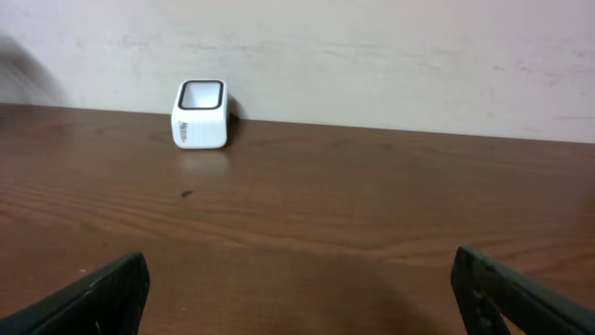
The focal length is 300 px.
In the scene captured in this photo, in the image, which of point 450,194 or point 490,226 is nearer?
point 490,226

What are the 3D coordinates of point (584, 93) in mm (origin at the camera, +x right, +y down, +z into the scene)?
(503, -126, 520)

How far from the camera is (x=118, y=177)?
42.9cm

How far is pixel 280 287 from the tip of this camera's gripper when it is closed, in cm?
20.0

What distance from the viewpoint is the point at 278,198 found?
0.396 metres

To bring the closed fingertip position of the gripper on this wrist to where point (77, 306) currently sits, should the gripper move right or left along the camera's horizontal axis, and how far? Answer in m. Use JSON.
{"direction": "left", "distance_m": 0.048}

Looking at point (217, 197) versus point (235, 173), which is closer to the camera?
point (217, 197)

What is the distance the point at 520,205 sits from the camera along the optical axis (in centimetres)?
39.3

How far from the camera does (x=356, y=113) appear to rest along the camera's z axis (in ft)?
1.926

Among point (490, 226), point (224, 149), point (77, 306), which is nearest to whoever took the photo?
point (77, 306)

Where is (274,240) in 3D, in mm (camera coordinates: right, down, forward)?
(-22, 81, 331)

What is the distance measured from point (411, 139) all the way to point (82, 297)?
0.564 m

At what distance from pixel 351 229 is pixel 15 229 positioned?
15.00 inches

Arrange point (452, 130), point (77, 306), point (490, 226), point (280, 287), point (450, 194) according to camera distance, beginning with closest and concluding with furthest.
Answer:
1. point (77, 306)
2. point (280, 287)
3. point (490, 226)
4. point (450, 194)
5. point (452, 130)

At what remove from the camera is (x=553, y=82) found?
51.6 centimetres

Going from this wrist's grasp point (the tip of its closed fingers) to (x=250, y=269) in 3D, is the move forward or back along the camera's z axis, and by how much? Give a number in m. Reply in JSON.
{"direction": "forward", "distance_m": 0.202}

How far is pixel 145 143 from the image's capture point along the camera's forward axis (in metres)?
0.517

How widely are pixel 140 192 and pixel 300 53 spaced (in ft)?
1.153

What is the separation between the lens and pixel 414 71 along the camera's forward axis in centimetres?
53.4

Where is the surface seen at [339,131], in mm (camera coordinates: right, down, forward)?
(86, -66, 576)

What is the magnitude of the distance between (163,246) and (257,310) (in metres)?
0.129

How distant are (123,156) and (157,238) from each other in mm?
215

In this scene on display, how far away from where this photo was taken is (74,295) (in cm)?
6.7

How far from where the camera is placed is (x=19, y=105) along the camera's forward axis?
2.156 feet

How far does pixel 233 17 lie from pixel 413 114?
0.374 metres

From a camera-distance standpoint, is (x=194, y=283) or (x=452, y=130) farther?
(x=452, y=130)

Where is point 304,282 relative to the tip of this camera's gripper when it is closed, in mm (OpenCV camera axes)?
(9, 75, 190)
